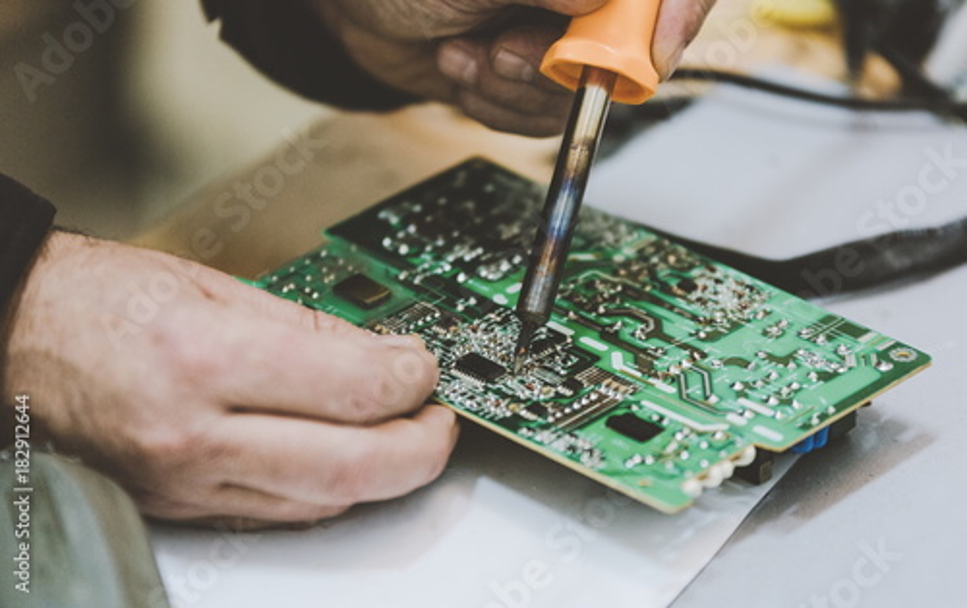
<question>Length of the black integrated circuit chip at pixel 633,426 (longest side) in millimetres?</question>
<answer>about 15 mm</answer>
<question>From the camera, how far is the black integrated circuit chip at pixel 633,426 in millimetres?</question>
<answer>about 509 mm</answer>
